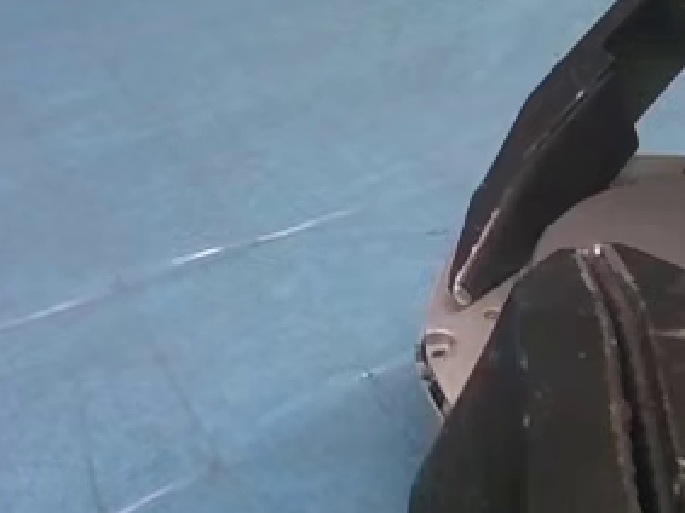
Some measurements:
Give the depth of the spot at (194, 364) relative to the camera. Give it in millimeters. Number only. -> 227
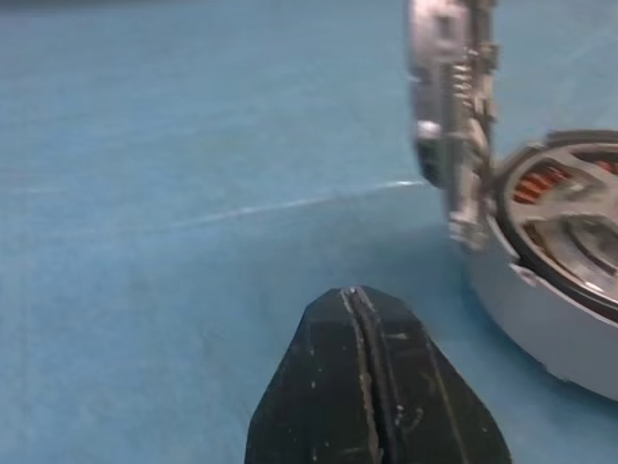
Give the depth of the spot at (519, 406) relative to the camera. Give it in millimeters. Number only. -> 136
